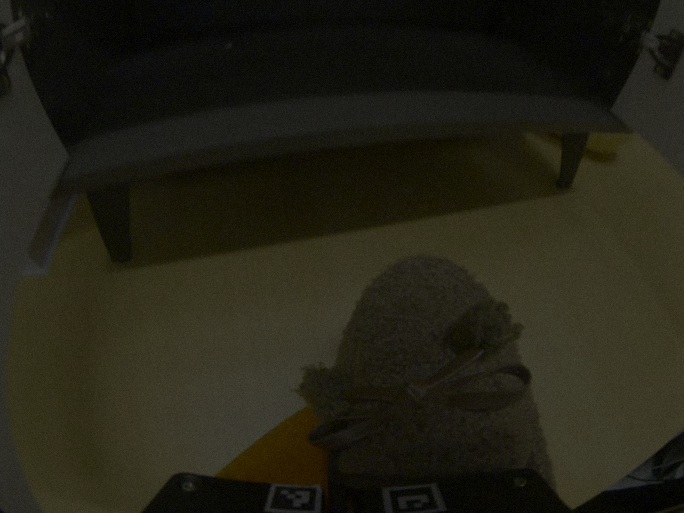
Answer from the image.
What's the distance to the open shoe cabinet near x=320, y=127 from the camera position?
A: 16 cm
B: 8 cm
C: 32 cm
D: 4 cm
A
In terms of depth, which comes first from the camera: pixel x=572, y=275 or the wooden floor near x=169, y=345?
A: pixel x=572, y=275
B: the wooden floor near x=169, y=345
B
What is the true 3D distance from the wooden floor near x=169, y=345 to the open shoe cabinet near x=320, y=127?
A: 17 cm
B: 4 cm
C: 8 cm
A
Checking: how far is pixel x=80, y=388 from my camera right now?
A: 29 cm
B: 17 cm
B
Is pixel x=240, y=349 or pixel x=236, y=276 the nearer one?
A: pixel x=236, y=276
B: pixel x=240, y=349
B
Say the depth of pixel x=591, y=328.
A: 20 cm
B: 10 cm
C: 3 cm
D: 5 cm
A
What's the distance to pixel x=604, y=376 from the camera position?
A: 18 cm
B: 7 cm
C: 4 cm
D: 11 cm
A
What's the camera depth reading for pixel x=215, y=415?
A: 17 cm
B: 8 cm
A
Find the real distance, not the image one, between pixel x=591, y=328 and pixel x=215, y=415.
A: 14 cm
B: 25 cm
B
